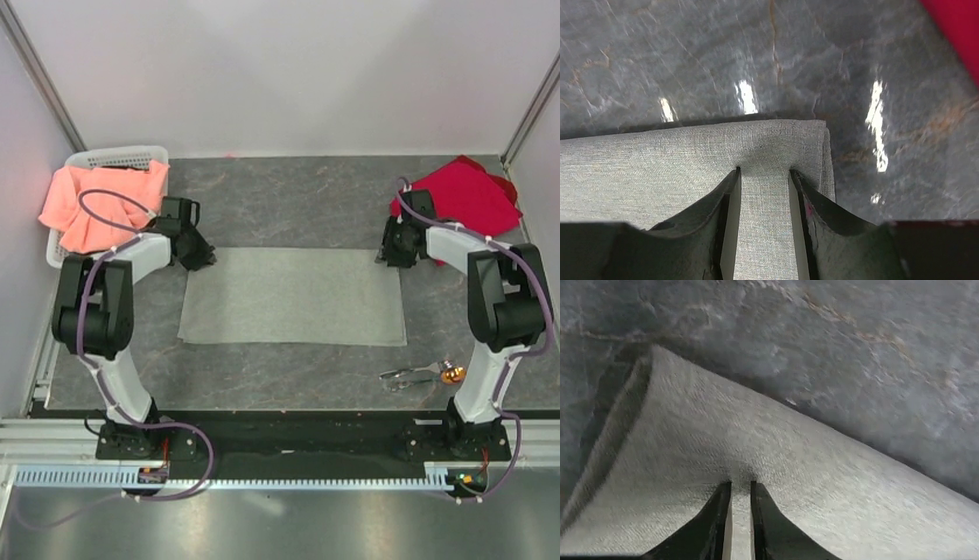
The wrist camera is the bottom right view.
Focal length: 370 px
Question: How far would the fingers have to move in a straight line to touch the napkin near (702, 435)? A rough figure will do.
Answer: 3 centimeters

